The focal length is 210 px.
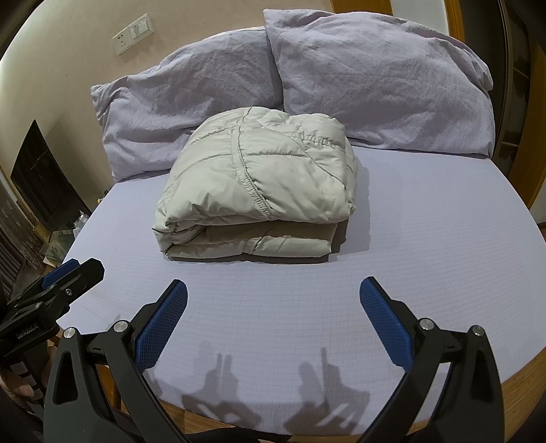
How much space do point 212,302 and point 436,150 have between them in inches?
20.33

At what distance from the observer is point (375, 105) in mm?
343

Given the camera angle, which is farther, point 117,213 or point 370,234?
point 117,213

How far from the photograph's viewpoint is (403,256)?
21.0 centimetres

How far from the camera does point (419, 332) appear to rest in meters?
0.057

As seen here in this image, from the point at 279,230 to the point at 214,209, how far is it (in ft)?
0.233

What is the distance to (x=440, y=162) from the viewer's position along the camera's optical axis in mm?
326

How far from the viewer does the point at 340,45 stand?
11.37 inches

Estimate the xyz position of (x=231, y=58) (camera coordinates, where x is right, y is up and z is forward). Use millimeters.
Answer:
(-87, 338, 336)

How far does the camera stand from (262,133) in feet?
0.821

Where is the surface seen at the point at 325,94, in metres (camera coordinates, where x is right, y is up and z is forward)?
(0.108, 0.260, 0.365)

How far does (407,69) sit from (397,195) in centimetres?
27.2

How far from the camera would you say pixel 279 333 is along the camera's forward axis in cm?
17.8

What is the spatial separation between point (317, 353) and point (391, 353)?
111 mm

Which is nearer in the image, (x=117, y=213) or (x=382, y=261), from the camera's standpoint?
(x=382, y=261)

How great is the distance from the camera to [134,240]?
0.315 metres

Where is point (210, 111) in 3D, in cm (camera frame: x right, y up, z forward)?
(-14.0, 24.5, 40.7)

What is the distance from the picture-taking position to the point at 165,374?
6.02 inches

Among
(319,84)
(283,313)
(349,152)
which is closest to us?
(283,313)

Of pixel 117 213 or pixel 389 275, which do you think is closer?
pixel 389 275

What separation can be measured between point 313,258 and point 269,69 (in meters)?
0.403

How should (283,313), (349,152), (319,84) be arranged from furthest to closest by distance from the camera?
(319,84) → (349,152) → (283,313)

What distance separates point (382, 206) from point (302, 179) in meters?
0.146
